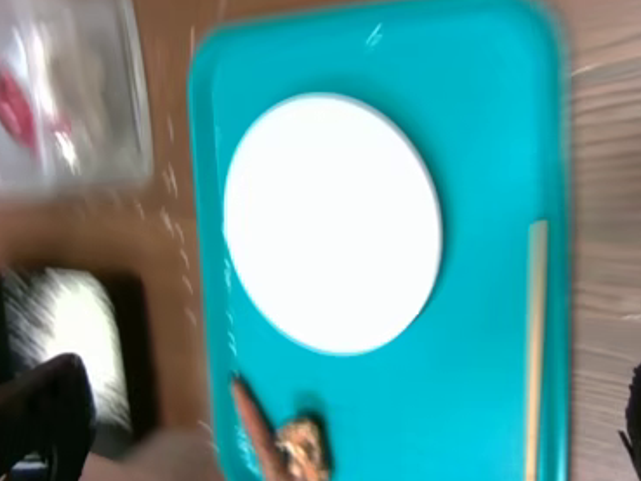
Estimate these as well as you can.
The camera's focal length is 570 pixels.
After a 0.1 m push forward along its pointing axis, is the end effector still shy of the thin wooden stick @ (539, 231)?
yes

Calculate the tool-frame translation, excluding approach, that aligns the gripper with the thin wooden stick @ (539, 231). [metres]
0.111 to the right and 0.103 down

